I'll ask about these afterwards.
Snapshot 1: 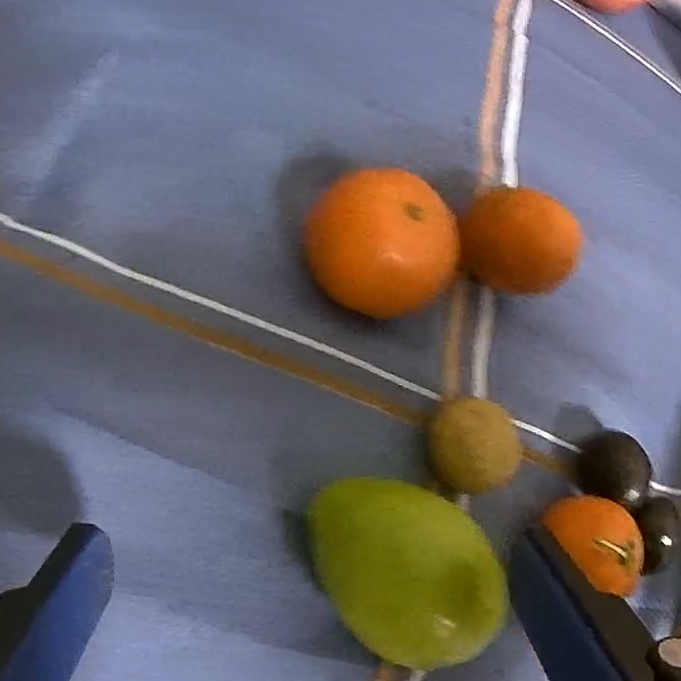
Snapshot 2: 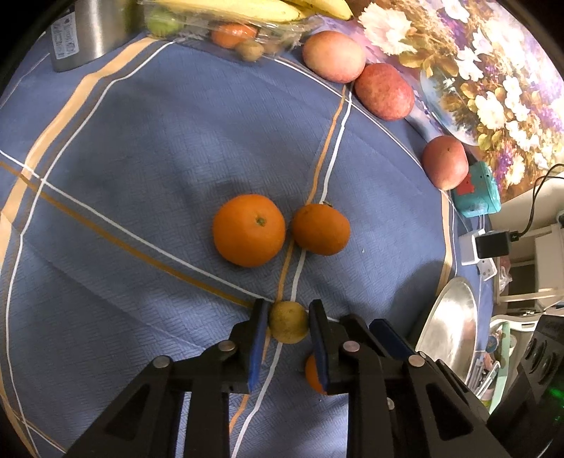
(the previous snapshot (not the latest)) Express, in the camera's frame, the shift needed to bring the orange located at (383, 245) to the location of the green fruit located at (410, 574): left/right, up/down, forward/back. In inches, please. 0.1 inches right, then 2.9 inches down, then 0.8 inches back
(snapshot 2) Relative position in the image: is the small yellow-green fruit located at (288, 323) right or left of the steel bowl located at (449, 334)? left
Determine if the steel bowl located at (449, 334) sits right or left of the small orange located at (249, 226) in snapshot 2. right
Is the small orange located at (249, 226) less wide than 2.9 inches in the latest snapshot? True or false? true
